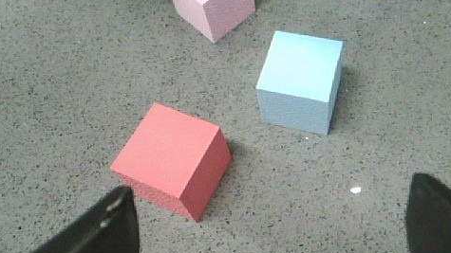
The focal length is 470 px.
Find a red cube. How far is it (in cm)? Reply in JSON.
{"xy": [174, 160], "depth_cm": 34.4}
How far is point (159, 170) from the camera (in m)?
0.341
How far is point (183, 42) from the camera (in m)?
0.482
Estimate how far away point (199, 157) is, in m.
0.344
